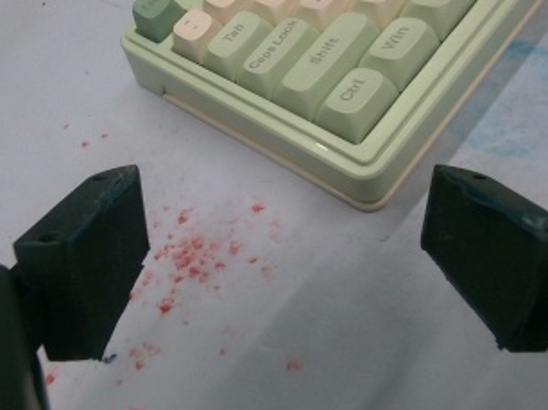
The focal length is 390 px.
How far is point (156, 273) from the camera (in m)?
0.15
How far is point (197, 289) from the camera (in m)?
0.14
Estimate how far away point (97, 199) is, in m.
0.08
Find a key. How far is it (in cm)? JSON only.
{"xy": [403, 49], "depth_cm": 12.1}
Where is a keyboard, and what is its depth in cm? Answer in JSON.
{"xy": [335, 81], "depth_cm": 12.8}
